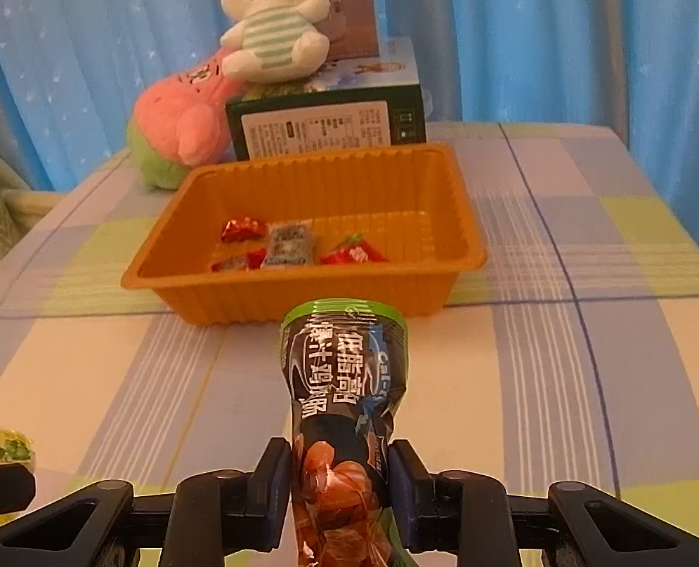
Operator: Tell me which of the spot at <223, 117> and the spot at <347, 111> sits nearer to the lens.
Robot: The spot at <347, 111>
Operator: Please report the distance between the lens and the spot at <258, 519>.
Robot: 8.8 centimeters
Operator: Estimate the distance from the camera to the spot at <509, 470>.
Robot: 30.0 centimeters
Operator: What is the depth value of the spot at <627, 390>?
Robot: 33.2 centimeters
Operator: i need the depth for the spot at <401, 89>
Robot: 50.1 centimeters
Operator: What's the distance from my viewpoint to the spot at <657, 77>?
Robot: 66.6 centimeters
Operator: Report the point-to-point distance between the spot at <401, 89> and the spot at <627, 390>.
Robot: 34.9 centimeters
